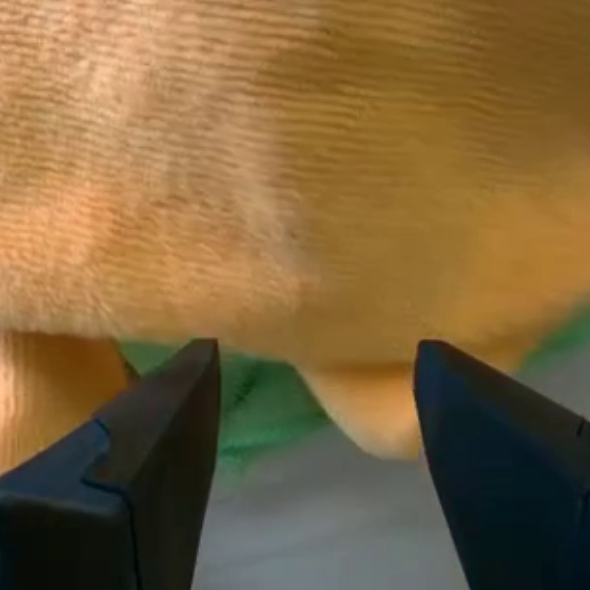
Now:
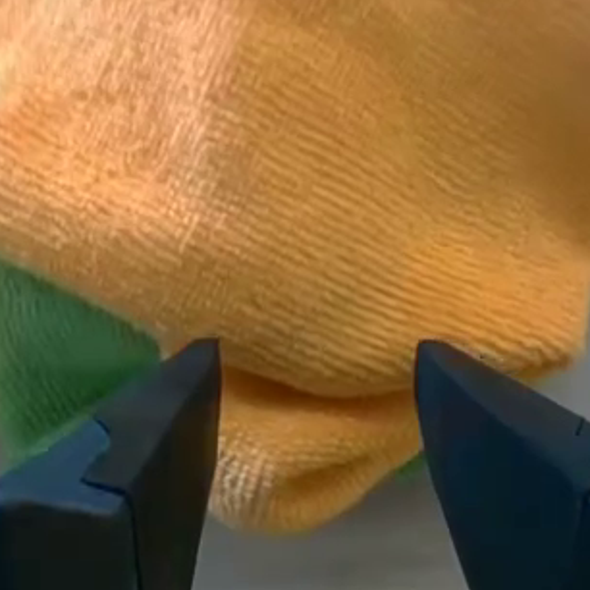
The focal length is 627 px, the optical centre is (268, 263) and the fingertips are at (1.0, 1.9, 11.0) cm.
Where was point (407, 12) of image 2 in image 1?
[427, 38]
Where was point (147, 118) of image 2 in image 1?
[222, 210]
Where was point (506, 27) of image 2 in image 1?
[521, 15]
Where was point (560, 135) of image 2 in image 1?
out of view
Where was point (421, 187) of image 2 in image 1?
[472, 176]
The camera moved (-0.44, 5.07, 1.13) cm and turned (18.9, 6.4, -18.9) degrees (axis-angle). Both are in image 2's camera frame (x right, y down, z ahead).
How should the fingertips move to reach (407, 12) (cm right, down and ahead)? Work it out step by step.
In image 1: (427, 38)
Lens distortion: small
Corrected for the turn = (427, 38) rotated by (-18.9, -6.4, 18.9) degrees = (376, 300)
Shift in y = 300 − 12 = 288 px
Pixels from centre = 300 − 263 = 37 px
Depth = (focal length × move down − pixels from centre × move ahead) / shift = (627 × 5.07 − 37 × 1.13) / 288 = (3178.89 − 41.81) / 288 = 3137.08 / 288 = 10.9 cm
Right of the camera = (x − centre x) × depth / focal length = (407 − 268) × 10.9 / 627 = 2.4 cm
Down from the camera = (y − centre y) × depth / focal length = (12 − 263) × 10.9 / 627 = -4.4 cm
Offset = (right, down, depth) − fingertips = (2.4, -4.4, 10.9) − (1.0, 1.9, 11.0) = (1.4, -6.3, -0.1) cm
Between the fingers? no
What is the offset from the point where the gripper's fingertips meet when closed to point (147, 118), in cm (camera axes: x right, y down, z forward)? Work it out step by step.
In image 1: (222, 210)
Lens distortion: small
Corrected for the turn = (222, 210) rotated by (-18.9, -6.4, 18.9) degrees = (135, 392)
Shift in y = 392 − 118 = 274 px
Pixels from centre = 392 − 263 = 129 px
Depth = (focal length × move down − pixels from centre × move ahead) / shift = (627 × 5.07 − 129 × 1.13) / 274 = (3178.89 − 145.77) / 274 = 3033.12 / 274 = 11.1 cm
Right of the camera = (x − centre x) × depth / focal length = (147 − 268) × 11.1 / 627 = -2.1 cm
Down from the camera = (y − centre y) × depth / focal length = (118 − 263) × 11.1 / 627 = -2.6 cm
Offset = (right, down, depth) − fingertips = (-2.1, -2.6, 11.1) − (1.0, 1.9, 11.0) = (-3.1, -4.5, 0.1) cm
Between the fingers? no
